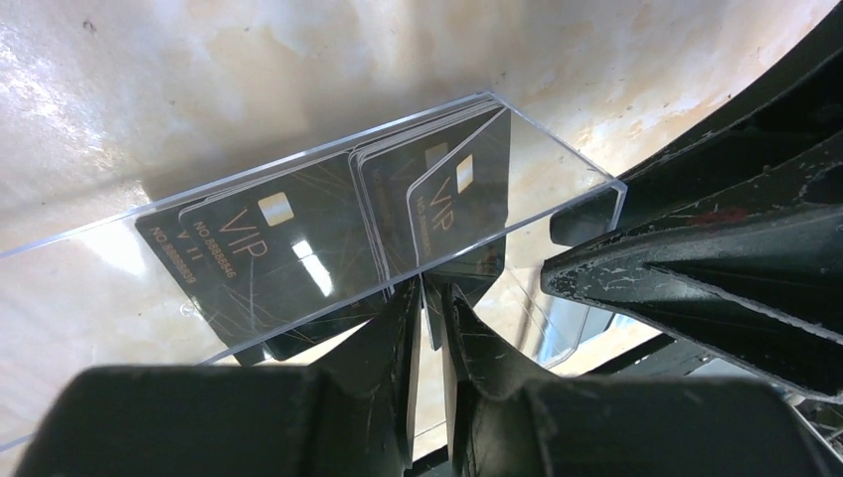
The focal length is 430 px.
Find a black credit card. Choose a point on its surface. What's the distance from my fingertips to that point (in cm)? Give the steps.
Where the fingertips would meet: pixel (428, 294), depth ~ 14.9 cm
Black credit card: pixel (457, 196), depth ~ 14.7 cm
Forward = object depth - fingertip depth = 14.7 - 14.9 = -0.2 cm
Right of the fingertips ~ 1.0 cm
Down from the fingertips ~ -3.4 cm
Straight-line distance = sqrt(forward**2 + right**2 + down**2) = sqrt((-0.2)**2 + 1.0**2 + (-3.4)**2) = 3.5 cm
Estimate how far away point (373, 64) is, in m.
0.129
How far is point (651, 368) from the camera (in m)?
0.449
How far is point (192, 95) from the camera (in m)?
0.115
